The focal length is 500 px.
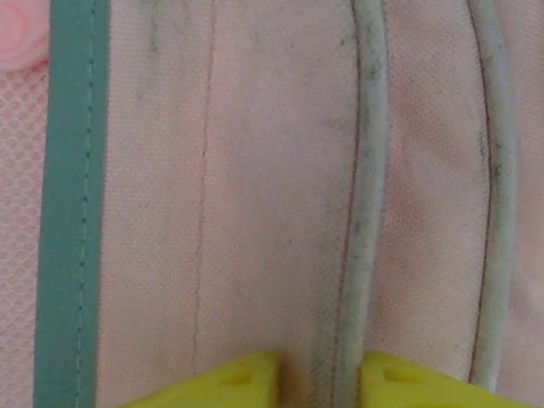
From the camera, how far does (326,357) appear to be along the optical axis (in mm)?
85

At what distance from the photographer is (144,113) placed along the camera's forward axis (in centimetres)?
8.8

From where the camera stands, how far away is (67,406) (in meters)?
0.093

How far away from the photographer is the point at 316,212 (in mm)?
84

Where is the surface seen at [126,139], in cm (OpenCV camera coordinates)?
(-2.6, -1.1, 8.9)

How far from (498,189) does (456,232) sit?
0.012 meters

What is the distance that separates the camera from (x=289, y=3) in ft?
0.277

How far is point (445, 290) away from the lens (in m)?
0.098

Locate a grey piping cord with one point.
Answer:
(369,142)

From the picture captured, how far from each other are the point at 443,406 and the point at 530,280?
0.055 metres

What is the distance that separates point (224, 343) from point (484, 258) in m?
0.054

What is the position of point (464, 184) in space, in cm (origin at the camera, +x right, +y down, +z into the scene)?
(3.8, -0.4, 9.6)

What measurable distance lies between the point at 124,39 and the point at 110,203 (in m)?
0.029

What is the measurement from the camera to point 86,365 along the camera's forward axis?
0.092 metres

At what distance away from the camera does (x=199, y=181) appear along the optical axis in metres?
0.091
